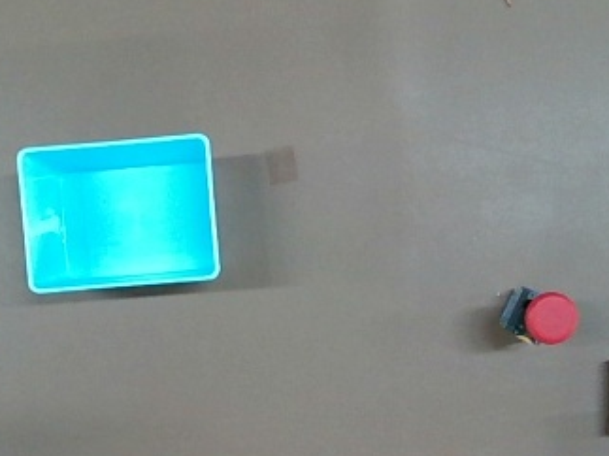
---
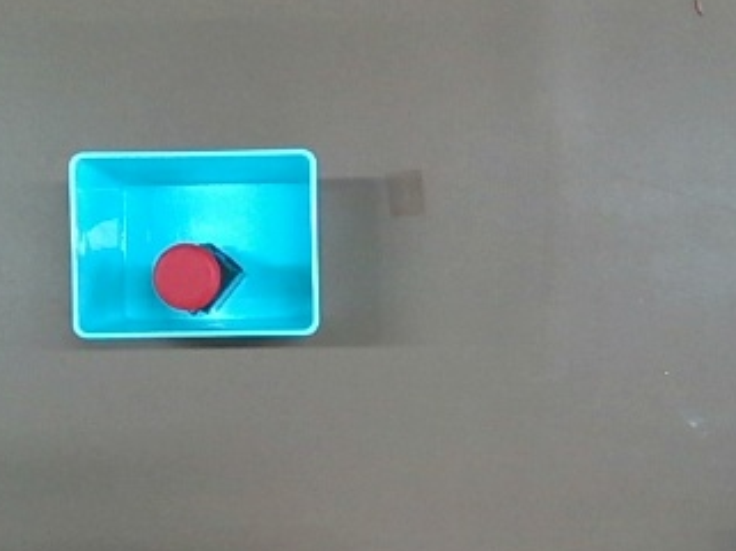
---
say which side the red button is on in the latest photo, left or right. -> Left.
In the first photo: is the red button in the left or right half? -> Right.
